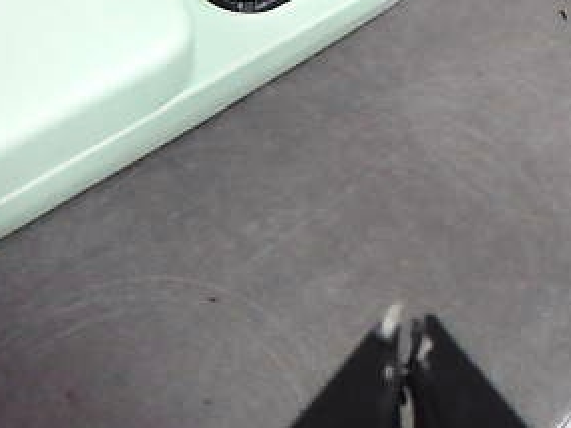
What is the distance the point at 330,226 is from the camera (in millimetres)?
434

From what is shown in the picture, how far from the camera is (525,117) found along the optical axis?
0.488m

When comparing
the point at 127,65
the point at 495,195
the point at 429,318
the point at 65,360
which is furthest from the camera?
the point at 495,195

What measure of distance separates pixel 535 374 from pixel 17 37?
0.259 meters

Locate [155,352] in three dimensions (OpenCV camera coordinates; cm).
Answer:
(-5.2, 5.6, 39.1)

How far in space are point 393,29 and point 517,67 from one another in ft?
0.247

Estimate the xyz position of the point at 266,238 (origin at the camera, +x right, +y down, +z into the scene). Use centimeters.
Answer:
(-0.9, 1.1, 42.5)

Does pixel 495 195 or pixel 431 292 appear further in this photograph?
pixel 495 195

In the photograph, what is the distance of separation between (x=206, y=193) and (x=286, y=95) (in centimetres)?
7.3

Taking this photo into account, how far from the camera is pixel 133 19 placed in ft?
1.197

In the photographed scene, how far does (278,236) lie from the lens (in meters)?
0.427

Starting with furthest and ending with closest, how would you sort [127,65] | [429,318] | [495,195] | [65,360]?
1. [495,195]
2. [429,318]
3. [65,360]
4. [127,65]

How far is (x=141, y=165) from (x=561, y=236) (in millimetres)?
208

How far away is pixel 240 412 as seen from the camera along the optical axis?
38.2cm

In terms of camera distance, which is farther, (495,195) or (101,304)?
(495,195)

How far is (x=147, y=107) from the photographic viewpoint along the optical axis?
0.378m

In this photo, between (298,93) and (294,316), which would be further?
(298,93)

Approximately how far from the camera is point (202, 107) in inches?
16.12

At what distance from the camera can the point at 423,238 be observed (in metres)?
0.438

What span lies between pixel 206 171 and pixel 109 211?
48mm

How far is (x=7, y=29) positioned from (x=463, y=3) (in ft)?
0.910

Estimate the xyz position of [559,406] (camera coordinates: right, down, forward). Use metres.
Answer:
(0.120, 0.085, 0.399)

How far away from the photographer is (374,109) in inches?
18.67
